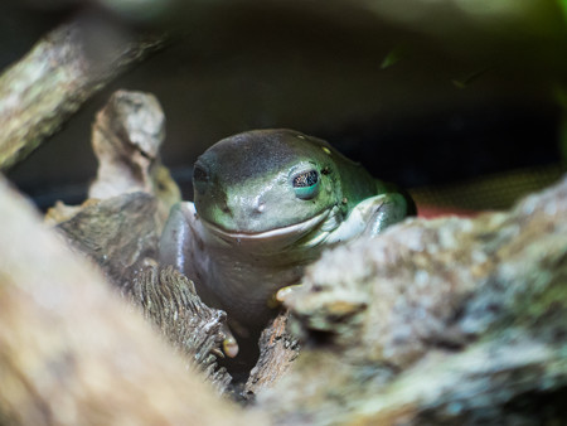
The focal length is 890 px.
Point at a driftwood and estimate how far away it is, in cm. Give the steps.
Pixel: (139, 230)
Edges: (101, 111), (219, 391)
Span in pixels = sqrt((219 - 101)^2 + (391 - 111)^2) = 304 px
Physical span ≈ 6.8 cm
Depth = focal length * physical span / span in pixels = 890 * 6.8 / 304 = 19.9 cm
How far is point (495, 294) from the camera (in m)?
0.121
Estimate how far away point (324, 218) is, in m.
0.178
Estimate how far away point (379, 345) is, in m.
0.123
